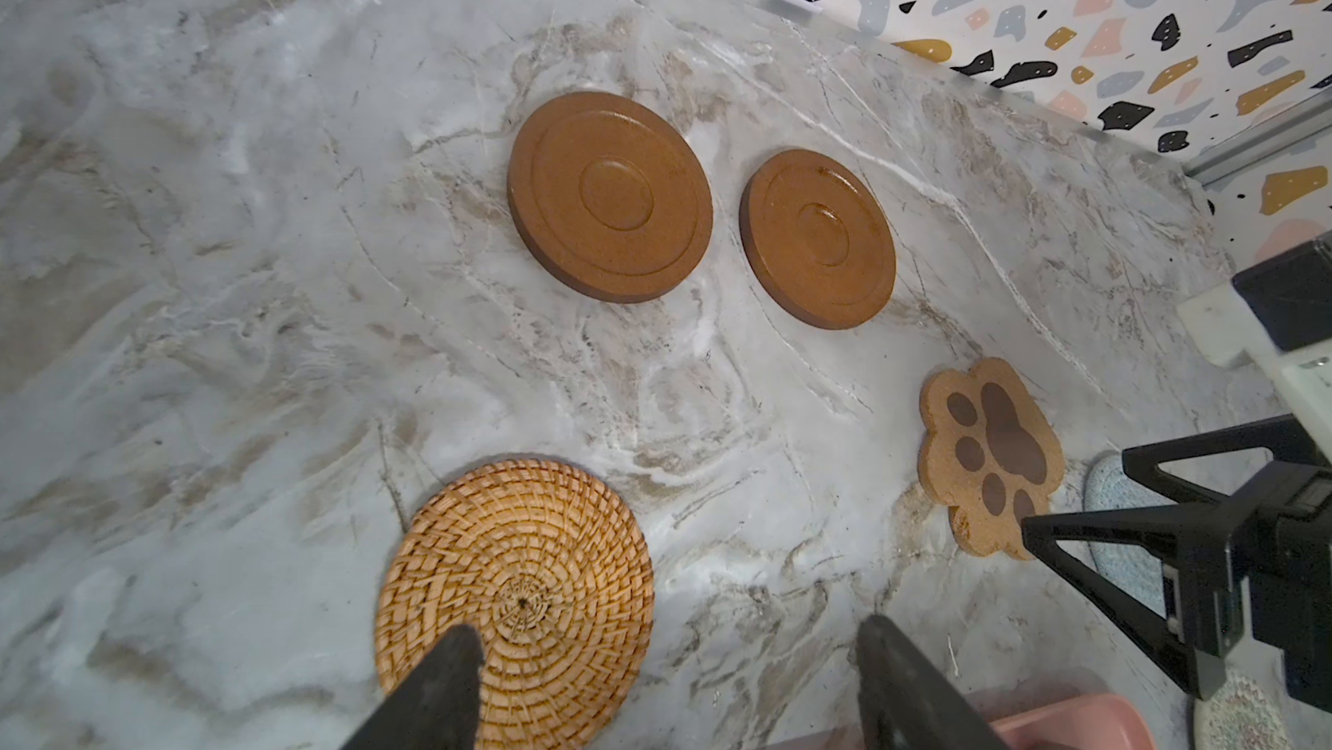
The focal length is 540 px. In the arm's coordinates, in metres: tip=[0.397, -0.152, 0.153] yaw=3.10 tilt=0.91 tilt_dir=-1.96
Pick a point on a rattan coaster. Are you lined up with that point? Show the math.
Rattan coaster: pixel (524, 554)
Spot straight below the gripper: (528, 603)
Error right in the picture ≈ -0.003 m
Error up in the picture ≈ 0.017 m
Picture right, in the arm's axes = (cos(yaw), sin(yaw)) = (cos(3.10), sin(3.10)) = (-0.999, 0.042)
Picture up, in the arm's axes = (-sin(yaw), cos(yaw)) = (-0.042, -0.999)
Move = error right * picture right + error up * picture up = -0.003 * (-0.999, 0.042) + 0.017 * (-0.042, -0.999) = (0.002, -0.017) m
New position = tip + move = (0.397, -0.152) + (0.002, -0.017) = (0.399, -0.169) m
Length of the move = sqrt(0.002^2 + (-0.017)^2) = 0.017 m
Lined up (within 0.02 m)? 0.017 < 0.02, so yes
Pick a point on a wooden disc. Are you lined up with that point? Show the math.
Wooden disc: pixel (609, 195)
Spot straight below the gripper: (528, 603)
Error right in the picture ≈ 0.024 m
Error up in the picture ≈ 0.179 m
Picture right, in the arm's axes = (cos(yaw), sin(yaw)) = (cos(3.10), sin(3.10)) = (-0.999, 0.042)
Picture up, in the arm's axes = (-sin(yaw), cos(yaw)) = (-0.042, -0.999)
Move = error right * picture right + error up * picture up = 0.024 * (-0.999, 0.042) + 0.179 * (-0.042, -0.999) = (-0.031, -0.178) m
New position = tip + move = (0.397, -0.152) + (-0.031, -0.178) = (0.366, -0.330) m
Length of the move = sqrt((-0.031)^2 + (-0.178)^2) = 0.181 m
Lined up (within 0.02 m)? 0.181 >= 0.02, so no
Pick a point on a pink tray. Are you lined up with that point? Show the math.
Pink tray: pixel (1098, 724)
Spot straight below the gripper: (528, 603)
Error right in the picture ≈ 0.330 m
Error up in the picture ≈ -0.066 m
Picture right, in the arm's axes = (cos(yaw), sin(yaw)) = (cos(3.10), sin(3.10)) = (-0.999, 0.042)
Picture up, in the arm's axes = (-sin(yaw), cos(yaw)) = (-0.042, -0.999)
Move = error right * picture right + error up * picture up = 0.330 * (-0.999, 0.042) + (-0.066) * (-0.042, -0.999) = (-0.327, 0.080) m
New position = tip + move = (0.397, -0.152) + (-0.327, 0.080) = (0.070, -0.072) m
Length of the move = sqrt((-0.327)^2 + 0.080^2) = 0.337 m
Lined up (within 0.02 m)? 0.337 >= 0.02, so no
